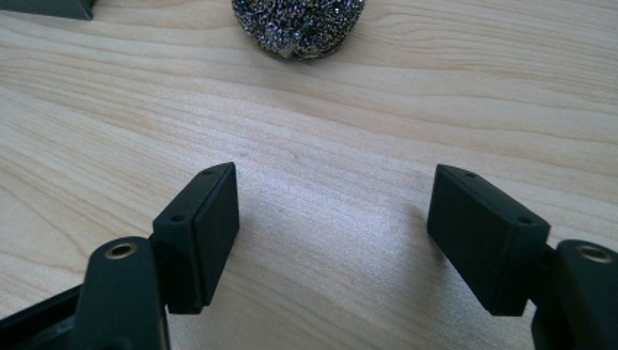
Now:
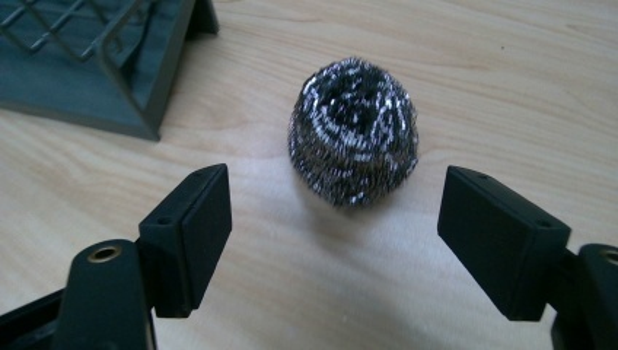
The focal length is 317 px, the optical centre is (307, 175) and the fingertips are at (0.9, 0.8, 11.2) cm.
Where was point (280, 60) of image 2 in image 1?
out of view
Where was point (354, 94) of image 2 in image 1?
out of view
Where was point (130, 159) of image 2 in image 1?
[57, 36]
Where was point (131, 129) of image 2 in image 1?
[60, 10]
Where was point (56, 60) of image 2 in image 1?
out of view
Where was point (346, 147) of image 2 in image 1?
out of view
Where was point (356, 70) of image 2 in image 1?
out of view
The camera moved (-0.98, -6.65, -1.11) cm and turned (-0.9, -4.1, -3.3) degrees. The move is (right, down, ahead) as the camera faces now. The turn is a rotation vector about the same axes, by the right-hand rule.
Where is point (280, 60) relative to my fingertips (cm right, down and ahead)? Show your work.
In image 1: out of view, so can't triangulate
Estimated depth ≈ 19.9 cm
Right of the camera = (x - centre x) × depth / focal length = (280 - 307) × 19.9 / 317 = -1.7 cm
Down from the camera = (y - centre y) × depth / focal length = (60 - 175) × 19.9 / 317 = -7.2 cm
Offset = (right, down, depth) - fingertips = (-1.7, -7.2, 19.9) - (0.9, 0.8, 11.2) = (-2.6, -8.0, 8.7) cm
Between the fingers? no
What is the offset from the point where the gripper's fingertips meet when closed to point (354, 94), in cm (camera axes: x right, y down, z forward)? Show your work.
In image 1: out of view, so can't triangulate
Estimated depth ≈ 12.4 cm
Right of the camera = (x - centre x) × depth / focal length = (354 - 307) × 12.4 / 317 = 1.8 cm
Down from the camera = (y - centre y) × depth / focal length = (94 - 175) × 12.4 / 317 = -3.2 cm
Offset = (right, down, depth) - fingertips = (1.8, -3.2, 12.4) - (0.9, 0.8, 11.2) = (0.9, -4.0, 1.2) cm
Between the fingers? no
